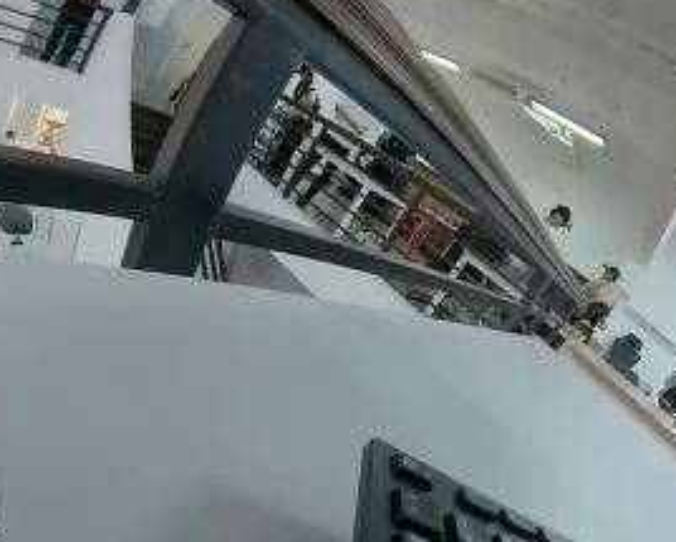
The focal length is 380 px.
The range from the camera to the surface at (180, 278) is 263 mm.
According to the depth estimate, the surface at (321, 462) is 164 mm from the camera.
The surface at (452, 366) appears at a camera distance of 361 mm.
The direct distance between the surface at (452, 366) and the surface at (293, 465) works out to 246 mm.
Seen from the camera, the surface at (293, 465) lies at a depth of 156 mm.
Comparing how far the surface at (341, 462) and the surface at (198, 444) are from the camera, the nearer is the surface at (198, 444).
